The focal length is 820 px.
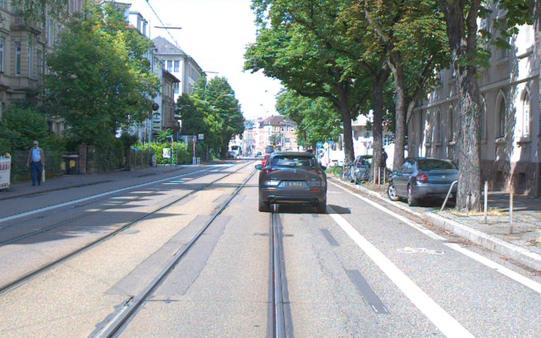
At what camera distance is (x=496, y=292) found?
31.9 feet

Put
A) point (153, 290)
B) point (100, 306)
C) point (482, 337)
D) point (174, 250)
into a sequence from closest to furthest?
point (482, 337)
point (100, 306)
point (153, 290)
point (174, 250)

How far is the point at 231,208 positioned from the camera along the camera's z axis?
75.7 ft

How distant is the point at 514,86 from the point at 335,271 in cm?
2201

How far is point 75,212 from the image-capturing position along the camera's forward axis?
68.3 ft

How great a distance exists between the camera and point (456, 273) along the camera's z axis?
11.3 metres

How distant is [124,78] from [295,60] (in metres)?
11.8

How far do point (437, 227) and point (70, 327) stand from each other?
1268cm

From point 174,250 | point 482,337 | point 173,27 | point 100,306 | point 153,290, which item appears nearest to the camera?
point 482,337

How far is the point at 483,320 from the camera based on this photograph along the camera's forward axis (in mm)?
7886

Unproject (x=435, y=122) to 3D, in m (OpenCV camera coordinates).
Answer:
(9.12, -2.44, 45.26)

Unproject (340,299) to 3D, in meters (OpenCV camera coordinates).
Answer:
(0.76, 1.35, 8.93)

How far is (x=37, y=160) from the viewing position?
33750 millimetres

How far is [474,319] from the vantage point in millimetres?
7962

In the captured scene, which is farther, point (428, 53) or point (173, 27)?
point (173, 27)

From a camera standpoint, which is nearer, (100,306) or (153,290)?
(100,306)

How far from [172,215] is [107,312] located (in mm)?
11760

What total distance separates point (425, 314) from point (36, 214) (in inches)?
564

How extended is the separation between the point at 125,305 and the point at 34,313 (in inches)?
35.3

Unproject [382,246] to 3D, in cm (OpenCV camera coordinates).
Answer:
(194, 128, 1422)

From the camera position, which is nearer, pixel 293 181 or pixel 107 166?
pixel 293 181

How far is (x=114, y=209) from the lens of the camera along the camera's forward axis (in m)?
22.2

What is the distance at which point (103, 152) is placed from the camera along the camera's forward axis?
178ft
